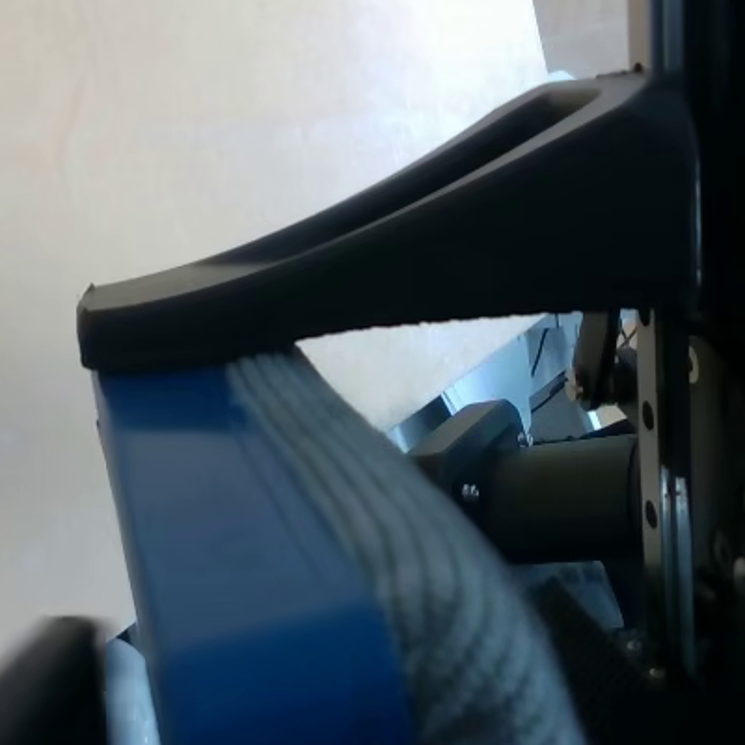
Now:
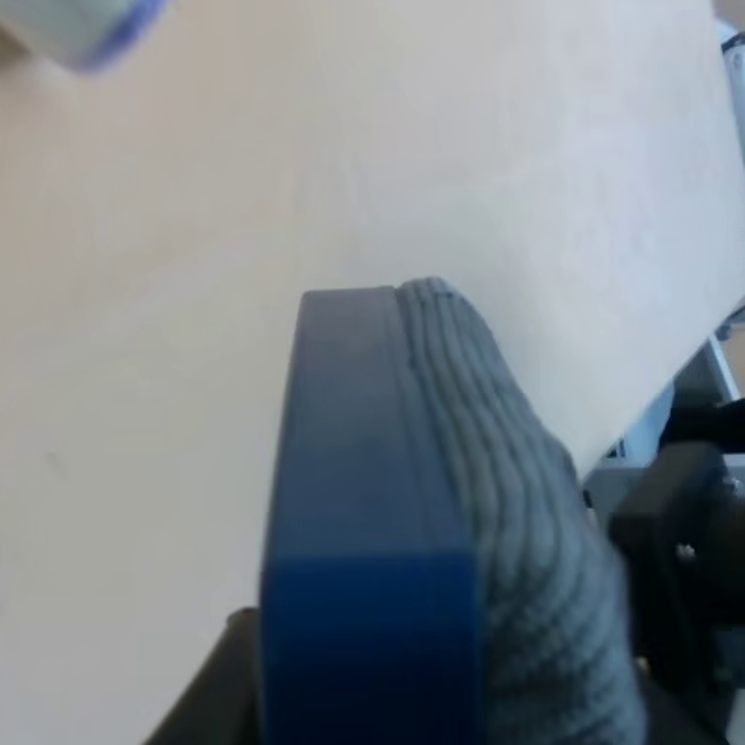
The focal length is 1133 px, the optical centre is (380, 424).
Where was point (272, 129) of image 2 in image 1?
[42, 34]
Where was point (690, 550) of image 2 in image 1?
[474, 490]
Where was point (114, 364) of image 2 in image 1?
out of view
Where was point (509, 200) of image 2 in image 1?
[306, 155]
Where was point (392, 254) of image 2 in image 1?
[173, 177]
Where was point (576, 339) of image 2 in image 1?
hidden
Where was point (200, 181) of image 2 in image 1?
out of view
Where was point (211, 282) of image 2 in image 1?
out of view
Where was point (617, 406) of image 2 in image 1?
[423, 374]
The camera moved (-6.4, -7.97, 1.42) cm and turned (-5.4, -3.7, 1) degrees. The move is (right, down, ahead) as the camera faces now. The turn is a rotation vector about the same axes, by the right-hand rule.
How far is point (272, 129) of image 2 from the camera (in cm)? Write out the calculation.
Match in image 1: (42, 34)
Lens distortion: small
With the camera's turn undone = (42, 34) rotated by (5.4, 3.7, -1) degrees = (101, -76)
Shift in y = -76 − 129 = -205 px
Pixels from centre = -76 − 424 = -500 px
Depth = (focal length × move down − pixels from centre × move ahead) ÷ shift = (1133 × (-7.97) − (-500) × 1.42) ÷ (-205) = (-9030.01 − (-710)) ÷ (-205) = -8320.01 ÷ (-205) = 40.6 cm
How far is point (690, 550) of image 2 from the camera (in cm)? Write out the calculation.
Match in image 1: (474, 490)
Lens distortion: small
With the camera's turn undone = (474, 490) rotated by (5.4, 3.7, -1) degrees = (548, 381)
Shift in y = 381 − 550 = -169 px
Pixels from centre = 381 − 424 = -43 px
Depth = (focal length × move down − pixels from centre × move ahead) ÷ shift = (1133 × (-7.97) − (-43) × 1.42) ÷ (-169) = (-9030.01 − (-61.06)) ÷ (-169) = -8968.95 ÷ (-169) = 53.1 cm
